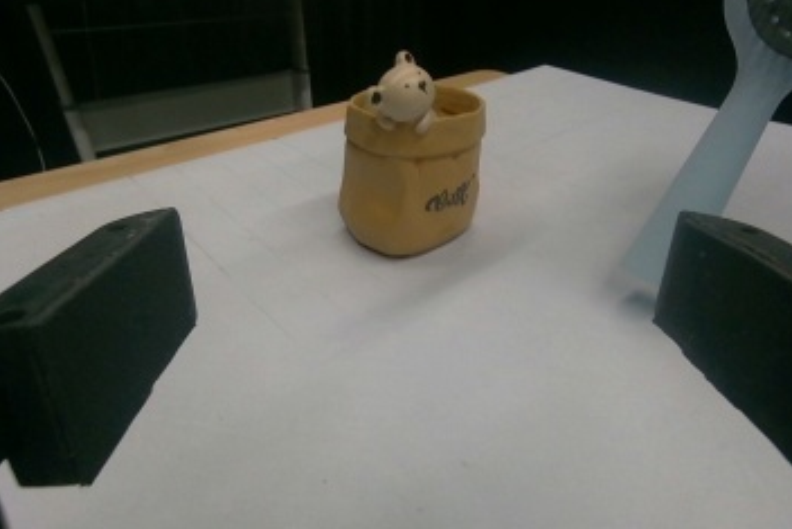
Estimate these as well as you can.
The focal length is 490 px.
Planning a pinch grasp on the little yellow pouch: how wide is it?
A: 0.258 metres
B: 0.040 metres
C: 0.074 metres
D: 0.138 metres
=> C
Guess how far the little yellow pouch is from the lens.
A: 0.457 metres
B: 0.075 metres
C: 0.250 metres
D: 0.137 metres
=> C
